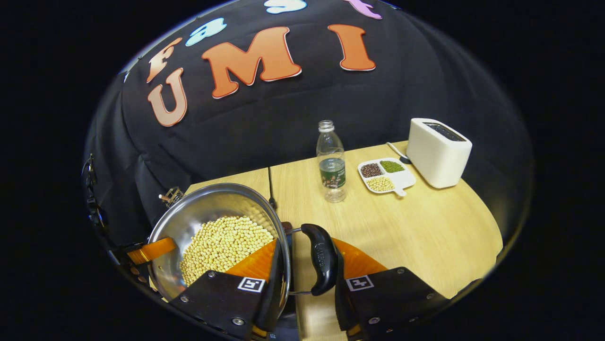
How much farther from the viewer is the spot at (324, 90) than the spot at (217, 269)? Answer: I'd say 0.366 meters.
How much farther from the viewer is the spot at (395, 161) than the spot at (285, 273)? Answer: I'd say 0.353 meters.
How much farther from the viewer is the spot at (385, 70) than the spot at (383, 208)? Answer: I'd say 0.123 meters.
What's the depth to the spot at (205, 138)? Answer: Roughly 0.555 meters from the viewpoint.
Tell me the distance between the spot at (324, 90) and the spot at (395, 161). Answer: About 0.404 meters apart.
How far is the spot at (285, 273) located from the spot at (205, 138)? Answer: Around 0.681 meters, point to point.
